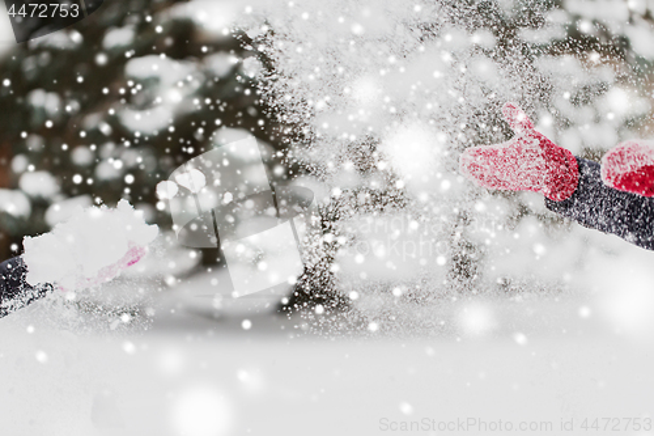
object width the pink mitten seen at (522, 161) - 5 in
the pink mitten seen at (522, 161) camera range - 33 in
